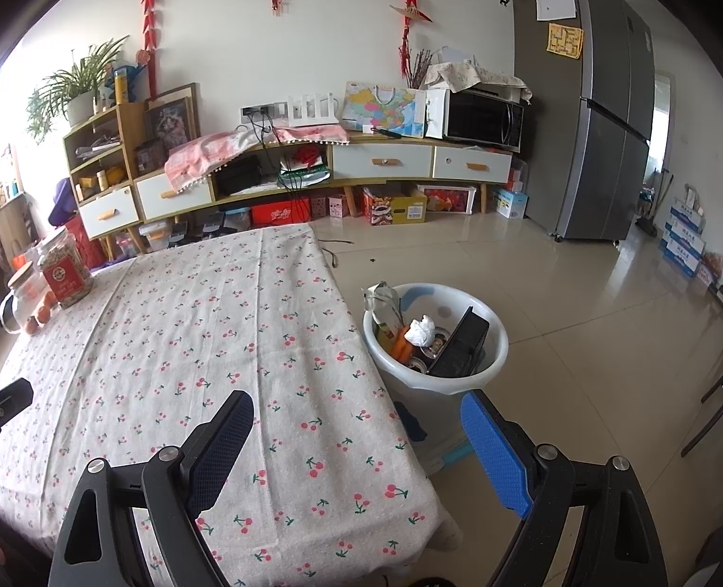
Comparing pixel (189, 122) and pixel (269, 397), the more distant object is pixel (189, 122).
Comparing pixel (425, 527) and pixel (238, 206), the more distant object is pixel (238, 206).
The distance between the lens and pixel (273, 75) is 1.092m.
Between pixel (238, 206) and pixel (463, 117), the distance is 1.150m.
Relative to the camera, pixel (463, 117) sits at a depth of 1.132m.
